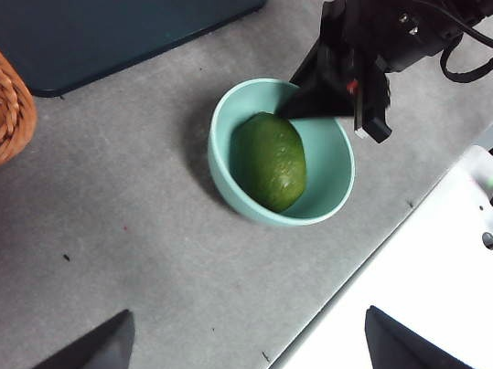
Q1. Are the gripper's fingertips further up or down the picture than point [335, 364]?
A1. Up

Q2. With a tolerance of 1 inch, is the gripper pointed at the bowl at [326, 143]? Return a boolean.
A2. False

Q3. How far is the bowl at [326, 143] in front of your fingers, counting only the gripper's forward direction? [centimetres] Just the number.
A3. 24.4

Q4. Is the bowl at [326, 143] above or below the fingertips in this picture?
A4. Above

